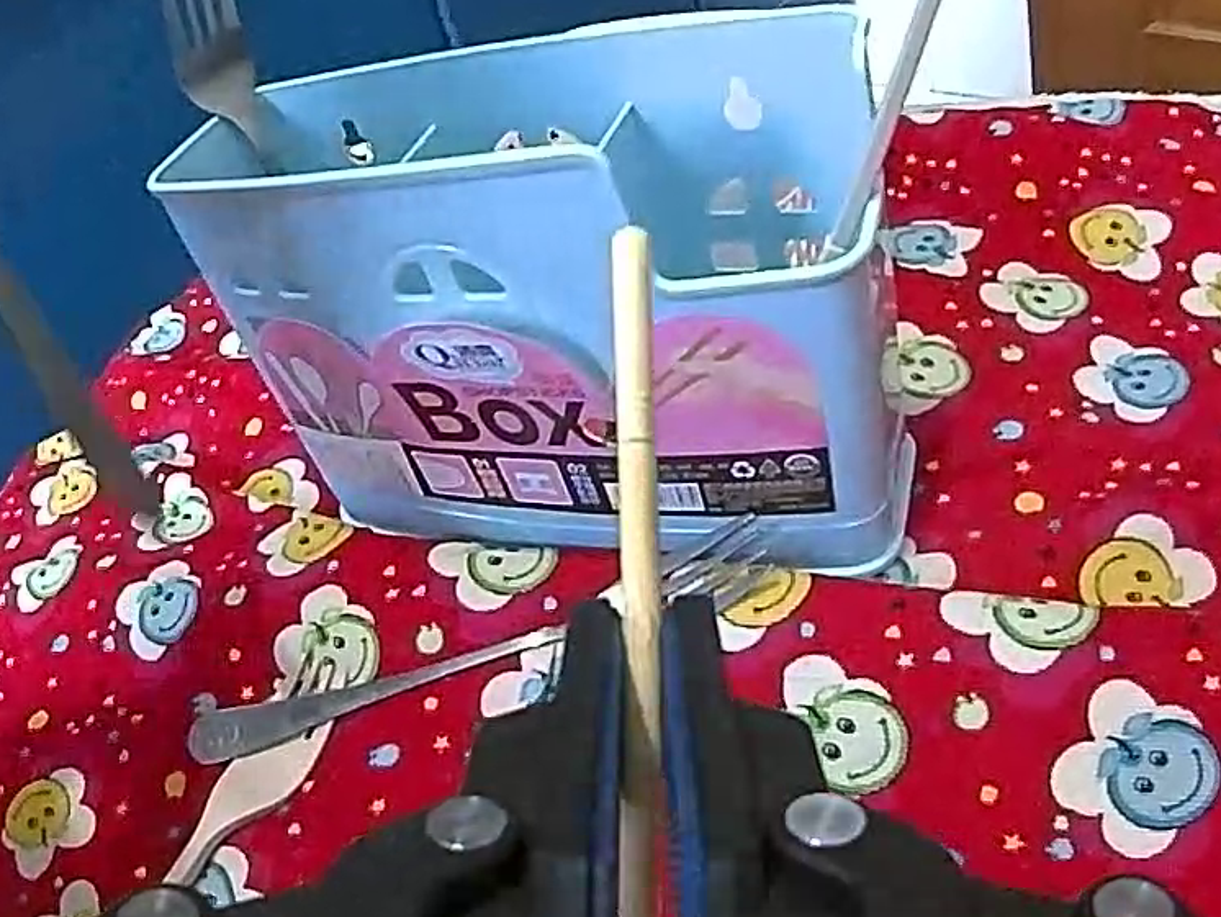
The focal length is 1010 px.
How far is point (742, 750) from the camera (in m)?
0.091
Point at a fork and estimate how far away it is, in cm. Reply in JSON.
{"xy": [724, 564], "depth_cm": 26.7}
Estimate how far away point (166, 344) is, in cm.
46.7
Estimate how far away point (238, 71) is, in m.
0.277
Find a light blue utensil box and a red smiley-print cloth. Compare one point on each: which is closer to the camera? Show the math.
Light blue utensil box: at (424, 297), depth ≈ 23.5 cm
Red smiley-print cloth: at (1197, 623), depth ≈ 20.9 cm
Comparison: 20.9 < 23.5
Closer to the camera: red smiley-print cloth
